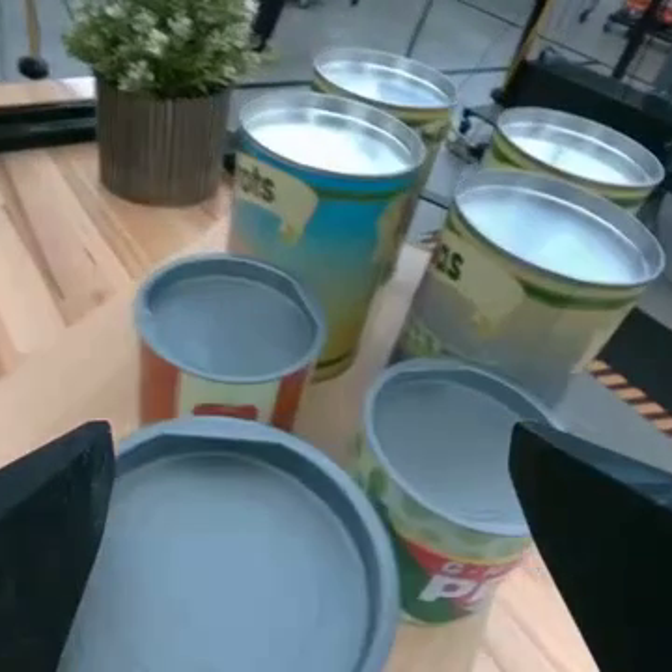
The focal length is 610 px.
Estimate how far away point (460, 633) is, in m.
0.19
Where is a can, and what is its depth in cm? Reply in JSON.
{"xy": [329, 157], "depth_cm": 20.7}
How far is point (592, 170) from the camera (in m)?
0.23
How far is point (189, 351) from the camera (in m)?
0.20
